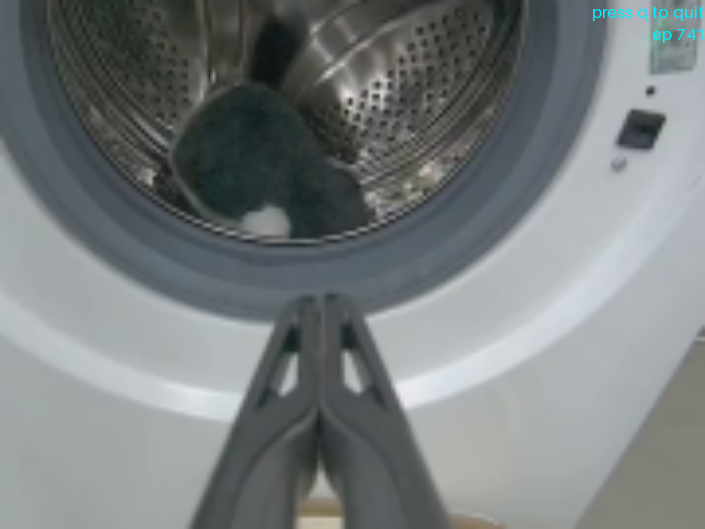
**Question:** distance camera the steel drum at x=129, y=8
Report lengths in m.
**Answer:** 0.641

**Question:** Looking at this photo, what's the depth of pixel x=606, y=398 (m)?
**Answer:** 0.453

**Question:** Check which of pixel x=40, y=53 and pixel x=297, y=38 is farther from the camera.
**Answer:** pixel x=297, y=38

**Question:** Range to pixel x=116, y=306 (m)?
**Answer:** 0.401

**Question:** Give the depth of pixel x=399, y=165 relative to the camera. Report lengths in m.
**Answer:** 0.751

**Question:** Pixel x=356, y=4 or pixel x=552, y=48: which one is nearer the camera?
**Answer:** pixel x=552, y=48

